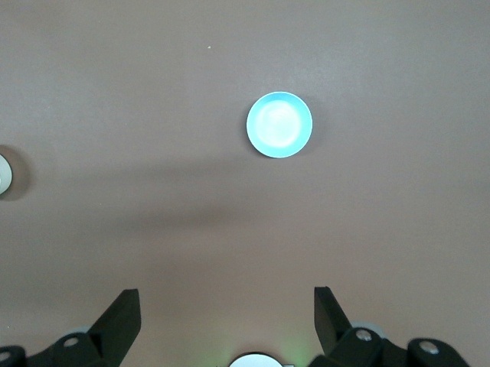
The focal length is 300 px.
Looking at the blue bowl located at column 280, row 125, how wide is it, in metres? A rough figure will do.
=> The blue bowl located at column 280, row 125 has a width of 0.13 metres.
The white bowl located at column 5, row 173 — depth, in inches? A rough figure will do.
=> The distance between the lens and the white bowl located at column 5, row 173 is 24 inches.
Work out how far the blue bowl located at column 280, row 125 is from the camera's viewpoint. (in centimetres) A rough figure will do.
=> Seen from the camera, the blue bowl located at column 280, row 125 lies at a depth of 58 centimetres.
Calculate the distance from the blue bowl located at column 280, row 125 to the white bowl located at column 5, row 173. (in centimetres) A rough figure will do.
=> As the crow flies, the blue bowl located at column 280, row 125 to the white bowl located at column 5, row 173 is 57 centimetres.
